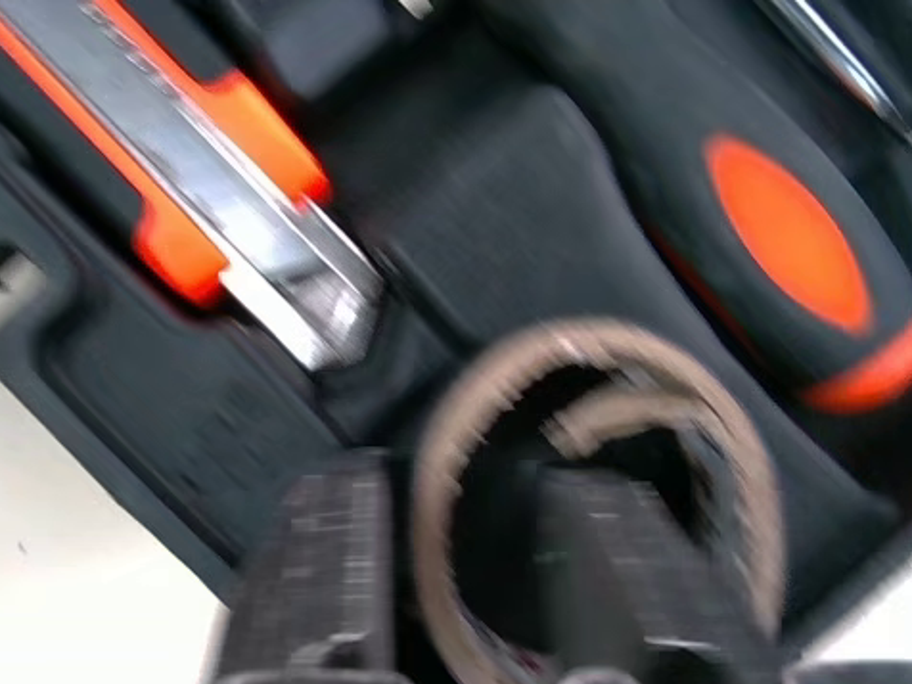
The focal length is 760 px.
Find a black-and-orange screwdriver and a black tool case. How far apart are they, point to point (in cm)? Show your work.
Black-and-orange screwdriver: pixel (755, 219), depth ≈ 10.8 cm
Black tool case: pixel (472, 173), depth ≈ 11.1 cm
Offset in the image plane ≈ 4.1 cm
Depth offset = 11.1 - 10.8 = 0.3 cm
Straight-line distance = √(offset in the image plane² + depth offset²) = √(4.1² + 0.3²) = 4.1 cm
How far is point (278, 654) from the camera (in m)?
0.06
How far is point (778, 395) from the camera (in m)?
0.12
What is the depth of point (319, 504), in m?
0.09
